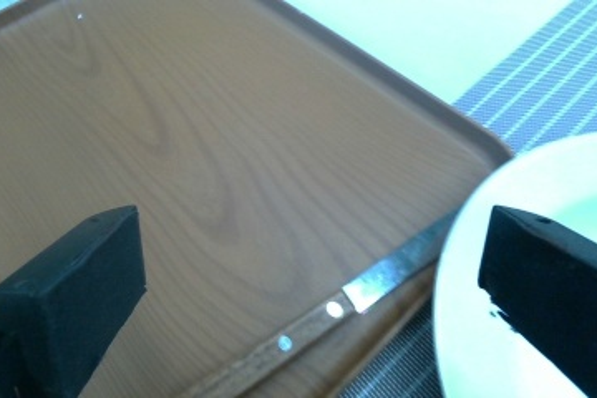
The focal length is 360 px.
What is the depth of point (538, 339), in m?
0.08
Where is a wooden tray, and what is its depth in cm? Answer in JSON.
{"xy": [189, 108], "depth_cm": 24.5}
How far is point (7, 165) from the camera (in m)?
0.23
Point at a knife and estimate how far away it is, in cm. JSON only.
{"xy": [413, 256], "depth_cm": 18.7}
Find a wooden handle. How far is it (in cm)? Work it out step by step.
Position in the image: (231, 382)
Edge pixels: (262, 343), (277, 367)
Apparent span = sqrt((277 - 262)**2 + (367 - 343)**2) = 28 px
Physical span ~ 1.3 cm
Depth = focal length * physical span / apparent span = 360 * 1.3 / 28 = 16.7 cm
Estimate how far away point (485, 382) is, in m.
0.14
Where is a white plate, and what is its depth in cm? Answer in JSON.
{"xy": [564, 181], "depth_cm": 16.9}
